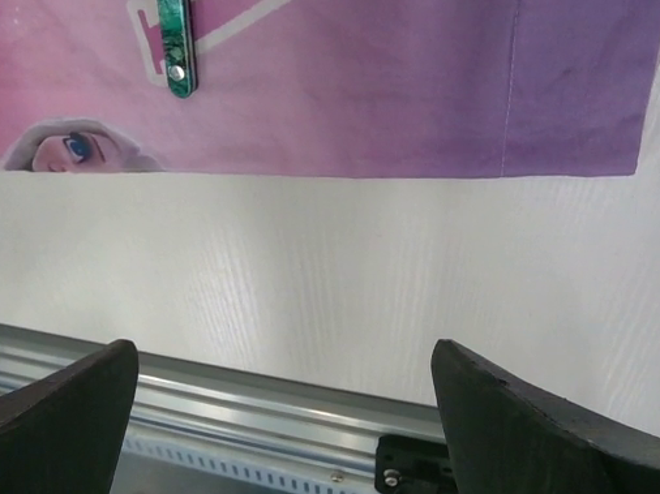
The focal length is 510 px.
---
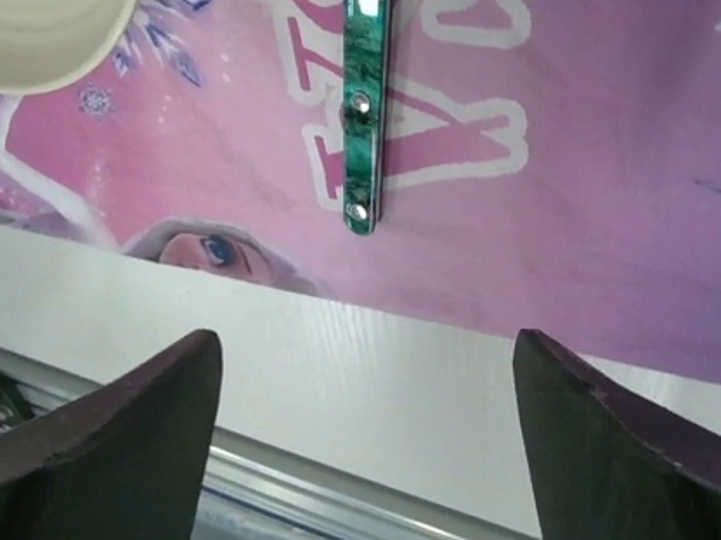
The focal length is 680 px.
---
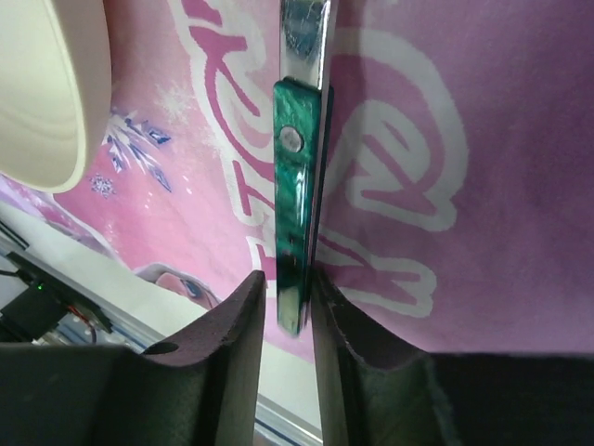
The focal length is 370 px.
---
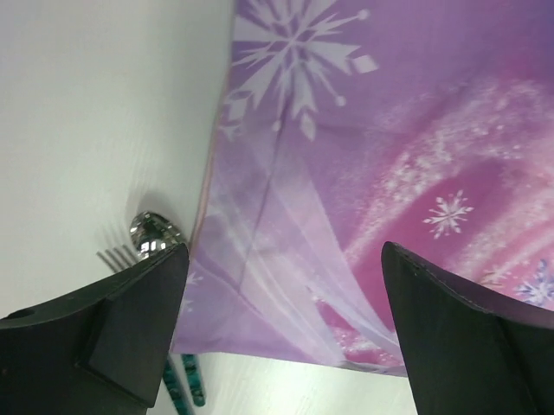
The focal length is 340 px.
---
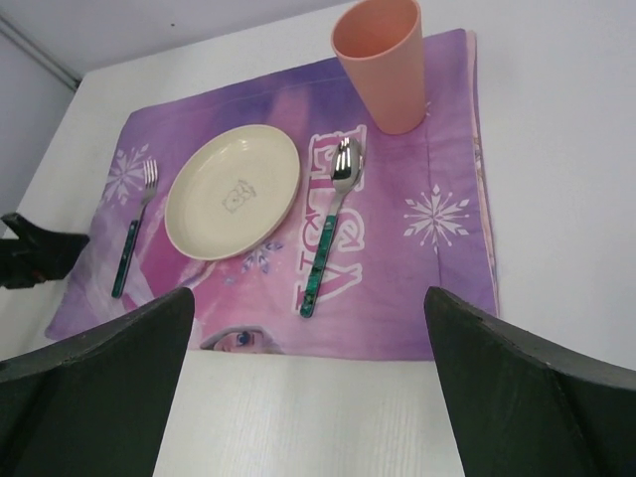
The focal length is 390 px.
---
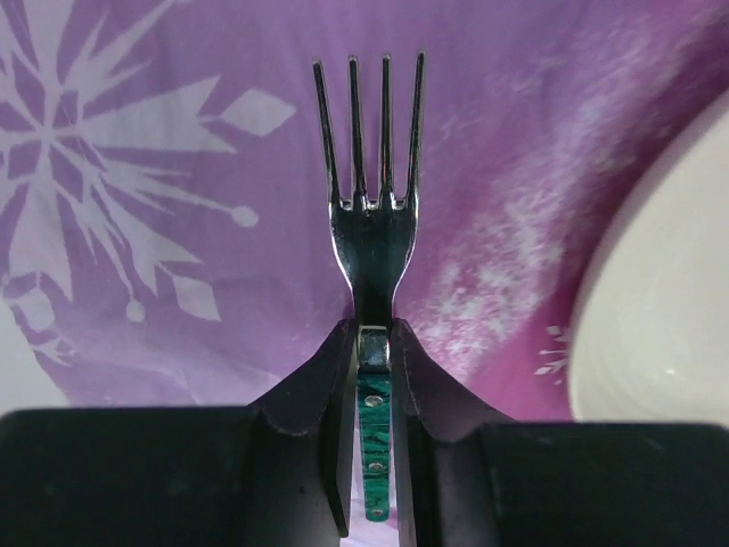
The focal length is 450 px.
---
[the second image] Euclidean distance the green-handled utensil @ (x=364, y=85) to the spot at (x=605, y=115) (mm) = 68
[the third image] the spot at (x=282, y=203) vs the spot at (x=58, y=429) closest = spot at (x=58, y=429)
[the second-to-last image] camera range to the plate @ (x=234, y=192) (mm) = 517
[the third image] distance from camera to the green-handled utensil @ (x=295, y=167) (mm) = 92
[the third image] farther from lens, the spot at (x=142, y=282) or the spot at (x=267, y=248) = spot at (x=142, y=282)
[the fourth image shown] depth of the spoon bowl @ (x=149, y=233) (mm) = 260
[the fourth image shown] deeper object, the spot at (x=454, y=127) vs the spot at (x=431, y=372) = spot at (x=454, y=127)
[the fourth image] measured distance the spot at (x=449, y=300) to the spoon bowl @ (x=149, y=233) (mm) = 226
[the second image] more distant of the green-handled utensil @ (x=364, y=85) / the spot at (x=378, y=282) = spot at (x=378, y=282)
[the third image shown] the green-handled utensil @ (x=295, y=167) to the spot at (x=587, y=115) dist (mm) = 59
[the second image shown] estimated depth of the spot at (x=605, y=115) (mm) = 177
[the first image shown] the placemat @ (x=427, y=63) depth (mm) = 201
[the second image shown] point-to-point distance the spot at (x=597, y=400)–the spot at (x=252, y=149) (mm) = 172
